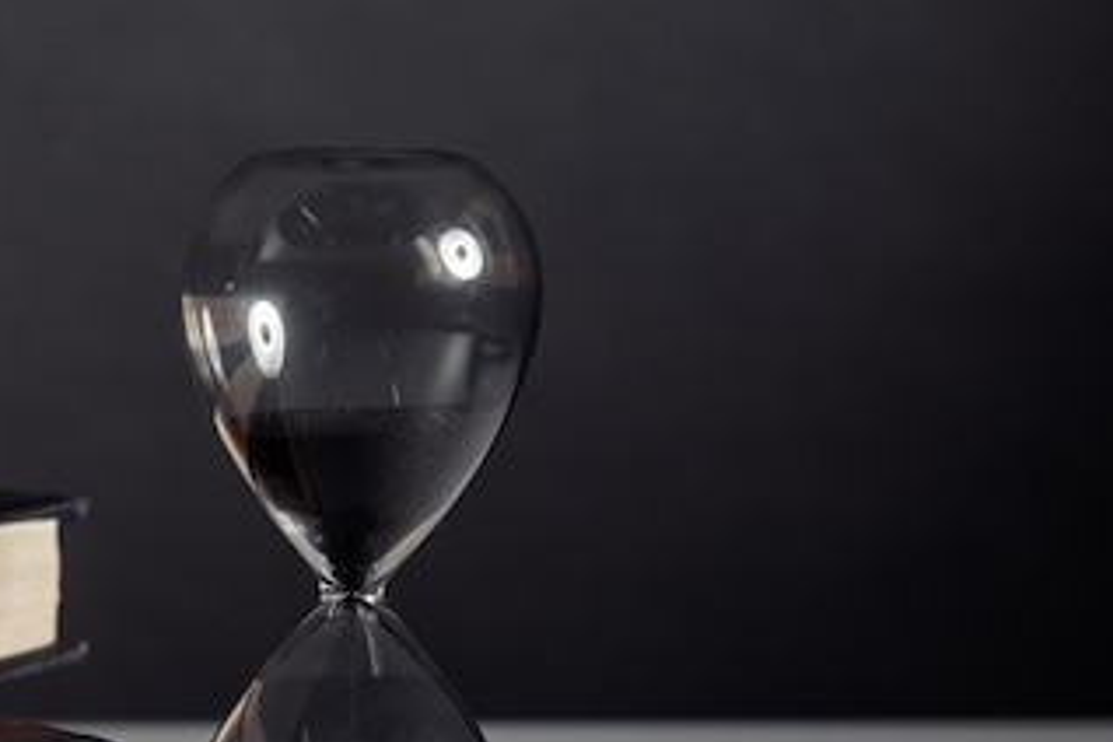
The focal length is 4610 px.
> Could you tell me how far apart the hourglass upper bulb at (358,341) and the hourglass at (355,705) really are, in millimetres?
Roughly 65 mm
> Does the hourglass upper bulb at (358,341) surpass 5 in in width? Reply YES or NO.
NO
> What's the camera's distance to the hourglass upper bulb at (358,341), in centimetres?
Roughly 75.7 cm
